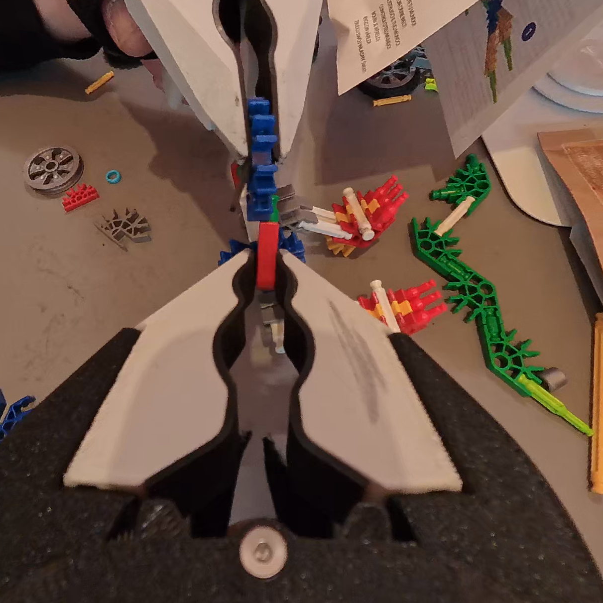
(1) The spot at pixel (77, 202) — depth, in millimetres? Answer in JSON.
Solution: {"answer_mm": 243}
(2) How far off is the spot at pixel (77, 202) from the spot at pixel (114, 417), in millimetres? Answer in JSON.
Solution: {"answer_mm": 221}
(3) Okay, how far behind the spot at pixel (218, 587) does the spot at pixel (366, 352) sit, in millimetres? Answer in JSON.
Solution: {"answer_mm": 44}
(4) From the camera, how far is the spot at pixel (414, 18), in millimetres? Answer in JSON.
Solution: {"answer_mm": 156}
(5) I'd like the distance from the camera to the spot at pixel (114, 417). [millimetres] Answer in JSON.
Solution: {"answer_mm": 71}
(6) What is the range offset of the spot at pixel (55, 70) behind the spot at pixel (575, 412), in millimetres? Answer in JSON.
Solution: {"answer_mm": 87}
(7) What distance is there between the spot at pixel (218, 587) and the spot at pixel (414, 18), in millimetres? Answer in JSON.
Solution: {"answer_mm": 187}
